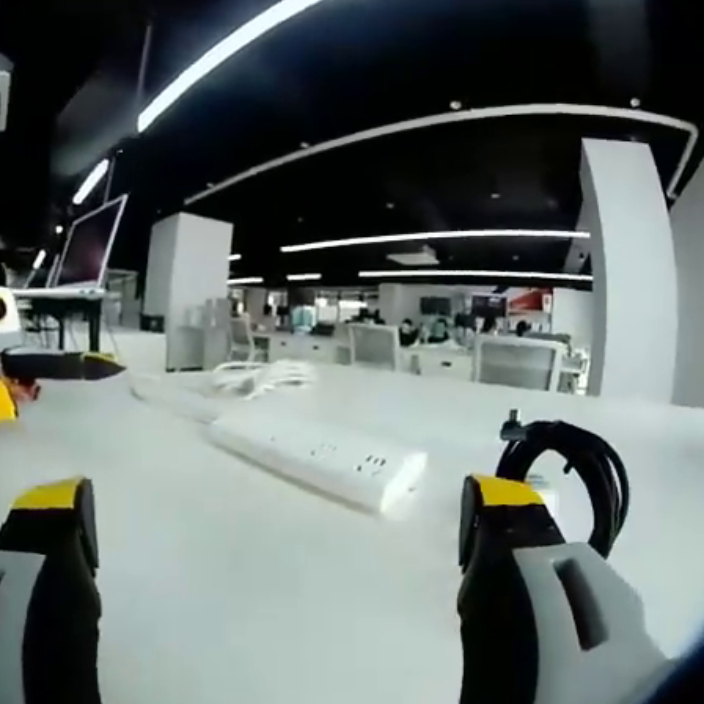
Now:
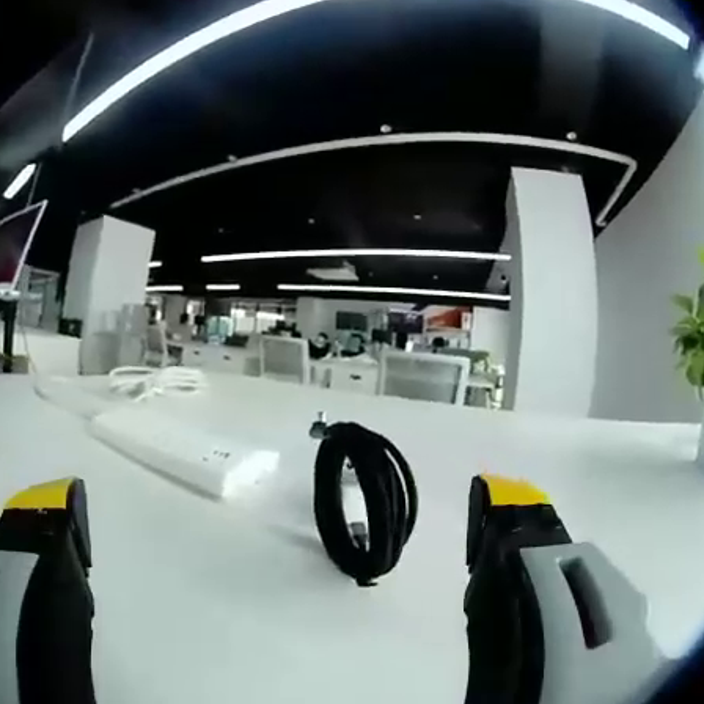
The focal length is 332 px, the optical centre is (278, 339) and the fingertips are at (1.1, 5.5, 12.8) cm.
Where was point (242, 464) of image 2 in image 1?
[398, 471]
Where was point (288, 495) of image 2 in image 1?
[441, 501]
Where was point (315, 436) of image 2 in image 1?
[505, 437]
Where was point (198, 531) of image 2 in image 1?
[337, 543]
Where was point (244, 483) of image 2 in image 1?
[399, 492]
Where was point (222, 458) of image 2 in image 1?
[377, 465]
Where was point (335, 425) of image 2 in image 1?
[532, 424]
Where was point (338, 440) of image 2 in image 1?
[538, 446]
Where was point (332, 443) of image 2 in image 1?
[527, 449]
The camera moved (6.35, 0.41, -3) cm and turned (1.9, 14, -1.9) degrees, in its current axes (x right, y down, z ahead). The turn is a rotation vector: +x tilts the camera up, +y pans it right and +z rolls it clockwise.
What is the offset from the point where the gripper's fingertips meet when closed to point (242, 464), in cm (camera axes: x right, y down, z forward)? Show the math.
In image 1: (398, 471)
Lens distortion: too large to triangulate
Estimated depth: about 27.4 cm
Right of the camera: about -3.1 cm
Down from the camera: about 10.9 cm
Offset = (right, down, depth) - fingertips = (-3.1, 10.9, 27.4) - (1.1, 5.5, 12.8) = (-4.2, 5.4, 14.6) cm
Is that point where the fingertips would close? no
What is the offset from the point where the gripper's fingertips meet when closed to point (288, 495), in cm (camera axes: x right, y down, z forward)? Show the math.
In image 1: (441, 501)
Lens distortion: too large to triangulate
Estimated depth: about 27.8 cm
Right of the camera: about 0.9 cm
Down from the camera: about 14.2 cm
Offset = (right, down, depth) - fingertips = (0.9, 14.2, 27.8) - (1.1, 5.5, 12.8) = (-0.2, 8.7, 15.0) cm
Is that point where the fingertips would close? no
